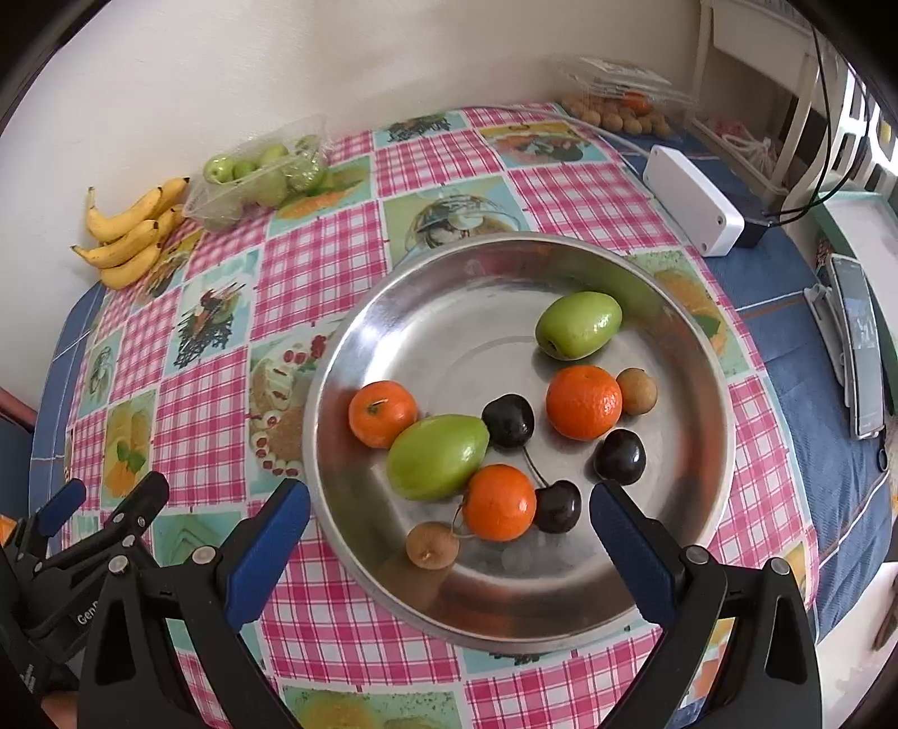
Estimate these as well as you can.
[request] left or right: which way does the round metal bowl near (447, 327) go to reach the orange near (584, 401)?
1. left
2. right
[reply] 2.
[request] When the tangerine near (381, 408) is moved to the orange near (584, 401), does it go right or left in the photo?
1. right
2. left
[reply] 1.
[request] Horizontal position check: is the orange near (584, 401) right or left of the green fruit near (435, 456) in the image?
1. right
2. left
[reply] 1.
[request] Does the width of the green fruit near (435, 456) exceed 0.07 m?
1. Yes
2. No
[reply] 2.
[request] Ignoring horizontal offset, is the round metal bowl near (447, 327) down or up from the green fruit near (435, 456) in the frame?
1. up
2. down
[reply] 1.
